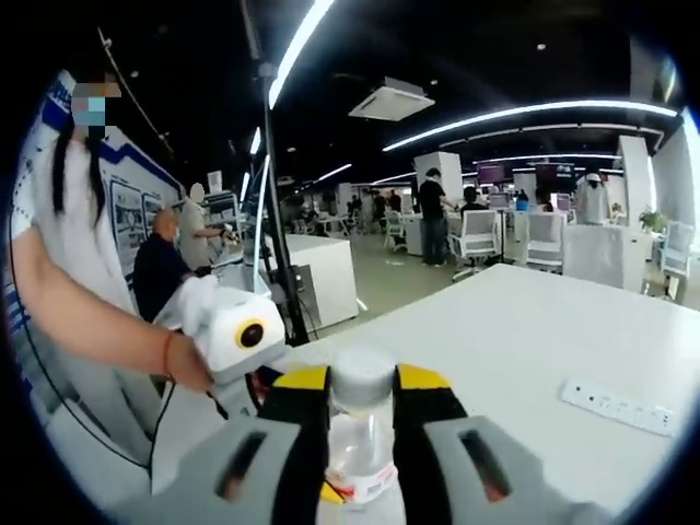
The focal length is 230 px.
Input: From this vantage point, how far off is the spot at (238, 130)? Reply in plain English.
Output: Approximately 2.93 metres.
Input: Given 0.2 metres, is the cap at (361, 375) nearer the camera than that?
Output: yes
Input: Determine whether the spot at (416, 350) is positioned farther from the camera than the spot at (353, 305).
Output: no
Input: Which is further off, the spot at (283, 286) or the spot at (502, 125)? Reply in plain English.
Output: the spot at (502, 125)
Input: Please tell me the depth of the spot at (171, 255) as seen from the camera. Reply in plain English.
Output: 1.03 metres from the camera.
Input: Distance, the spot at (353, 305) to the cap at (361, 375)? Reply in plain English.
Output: roughly 2.07 metres
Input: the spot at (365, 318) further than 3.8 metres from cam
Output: no
